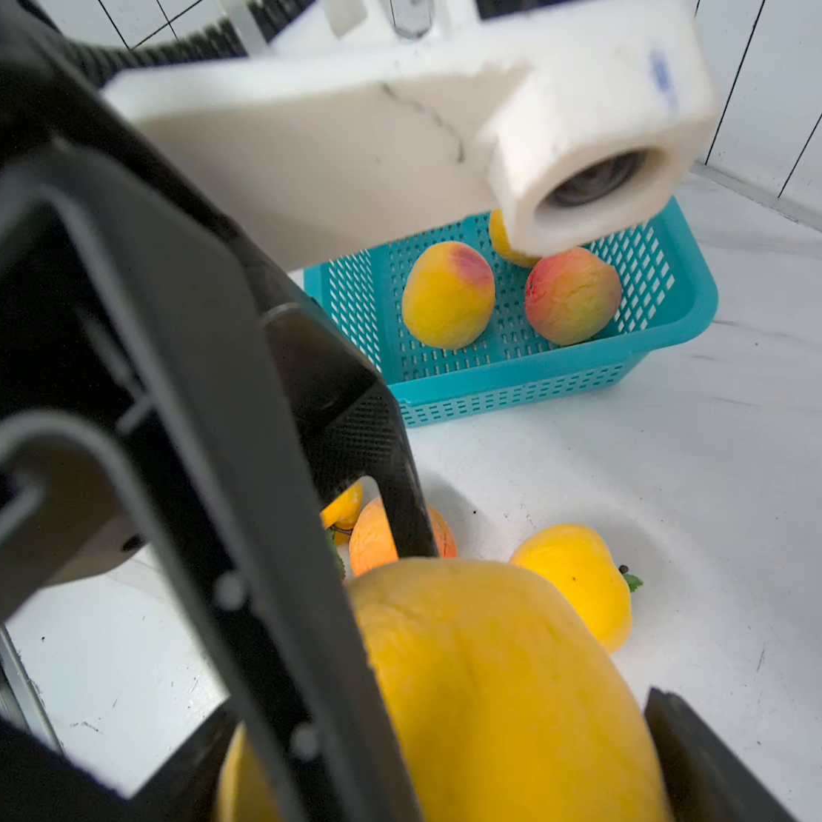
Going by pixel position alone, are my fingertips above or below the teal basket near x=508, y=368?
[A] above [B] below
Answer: B
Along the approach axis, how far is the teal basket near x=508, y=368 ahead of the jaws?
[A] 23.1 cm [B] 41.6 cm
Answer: A
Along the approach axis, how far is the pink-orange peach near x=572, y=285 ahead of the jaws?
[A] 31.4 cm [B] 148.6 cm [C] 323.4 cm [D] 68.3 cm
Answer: A
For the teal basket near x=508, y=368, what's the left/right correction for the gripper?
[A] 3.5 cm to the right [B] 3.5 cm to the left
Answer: A
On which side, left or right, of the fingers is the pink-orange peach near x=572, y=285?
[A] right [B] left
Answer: A
